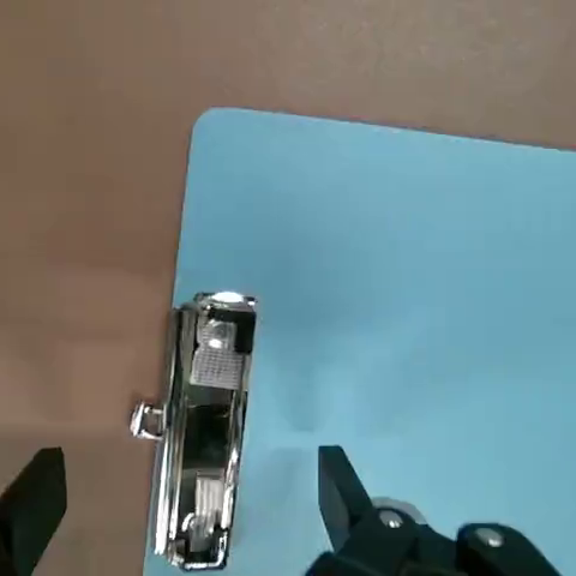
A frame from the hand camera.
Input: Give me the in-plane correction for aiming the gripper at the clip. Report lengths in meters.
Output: right by 0.004, up by 0.010
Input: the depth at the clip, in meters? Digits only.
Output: 0.155
